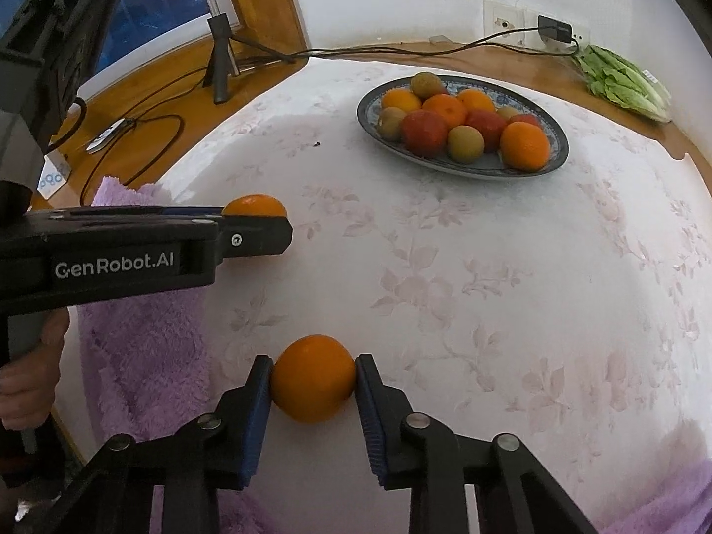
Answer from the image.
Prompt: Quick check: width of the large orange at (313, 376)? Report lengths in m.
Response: 0.029 m

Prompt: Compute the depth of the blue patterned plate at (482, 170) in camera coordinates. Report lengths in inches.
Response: 6.6 in

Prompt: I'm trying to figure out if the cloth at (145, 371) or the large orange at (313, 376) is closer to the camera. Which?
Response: the large orange

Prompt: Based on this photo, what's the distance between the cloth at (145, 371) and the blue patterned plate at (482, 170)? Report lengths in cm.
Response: 22.6 cm

